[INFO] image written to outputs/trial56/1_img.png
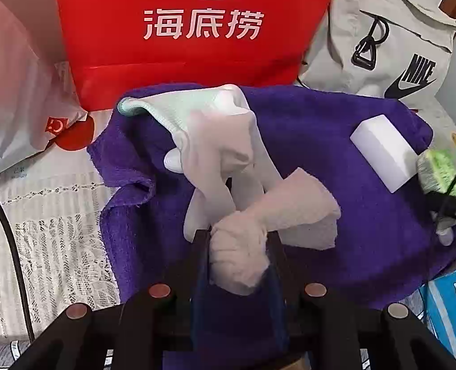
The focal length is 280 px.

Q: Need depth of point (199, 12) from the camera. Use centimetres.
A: 17.6
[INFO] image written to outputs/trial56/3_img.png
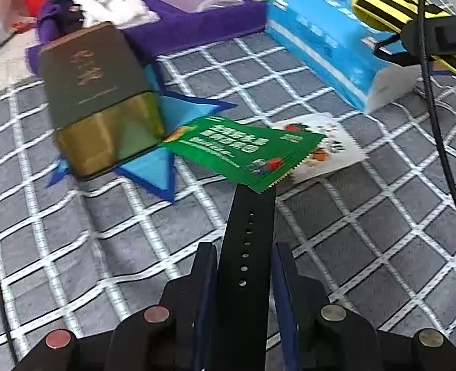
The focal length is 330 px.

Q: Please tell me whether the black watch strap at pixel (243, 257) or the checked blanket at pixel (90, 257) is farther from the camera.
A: checked blanket
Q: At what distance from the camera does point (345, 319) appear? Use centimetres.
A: 7.5
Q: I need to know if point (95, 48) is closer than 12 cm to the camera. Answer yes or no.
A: no
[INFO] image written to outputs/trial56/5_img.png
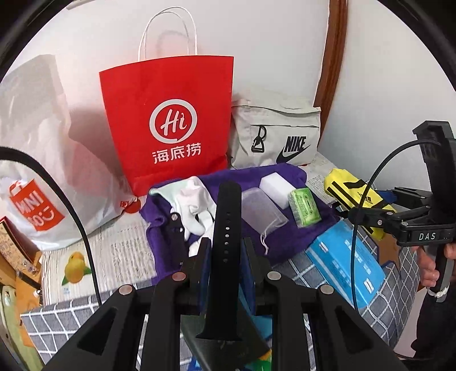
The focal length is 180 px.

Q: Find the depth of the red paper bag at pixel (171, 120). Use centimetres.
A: 27.0
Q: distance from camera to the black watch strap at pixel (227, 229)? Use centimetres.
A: 13.0
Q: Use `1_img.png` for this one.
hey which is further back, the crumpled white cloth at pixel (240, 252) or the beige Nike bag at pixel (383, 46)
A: beige Nike bag
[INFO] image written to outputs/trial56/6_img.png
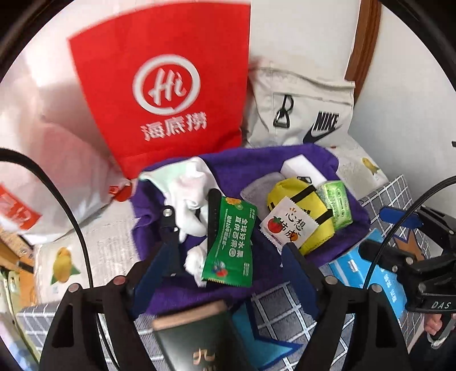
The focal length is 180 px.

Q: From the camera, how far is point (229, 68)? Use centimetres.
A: 18.5
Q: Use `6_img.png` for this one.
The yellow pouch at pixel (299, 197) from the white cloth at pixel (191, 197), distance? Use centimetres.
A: 15.4
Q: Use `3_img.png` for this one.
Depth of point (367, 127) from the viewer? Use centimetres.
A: 26.4
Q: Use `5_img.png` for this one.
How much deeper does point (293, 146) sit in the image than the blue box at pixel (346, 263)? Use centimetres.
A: 20.4
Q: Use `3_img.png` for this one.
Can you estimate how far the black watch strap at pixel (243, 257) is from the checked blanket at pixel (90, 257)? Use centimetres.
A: 12.2
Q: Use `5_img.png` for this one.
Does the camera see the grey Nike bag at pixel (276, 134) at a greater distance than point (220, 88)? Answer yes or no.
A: yes
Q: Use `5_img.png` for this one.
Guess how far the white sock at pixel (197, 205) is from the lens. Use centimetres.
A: 29.7
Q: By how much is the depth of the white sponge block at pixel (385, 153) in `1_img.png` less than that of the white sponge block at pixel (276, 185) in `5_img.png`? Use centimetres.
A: 11.8
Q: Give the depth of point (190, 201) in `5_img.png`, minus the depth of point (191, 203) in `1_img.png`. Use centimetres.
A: 11.2
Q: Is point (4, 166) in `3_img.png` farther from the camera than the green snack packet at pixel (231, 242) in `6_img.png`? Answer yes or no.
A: yes
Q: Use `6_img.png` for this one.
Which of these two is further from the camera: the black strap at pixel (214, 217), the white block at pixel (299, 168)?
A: white block
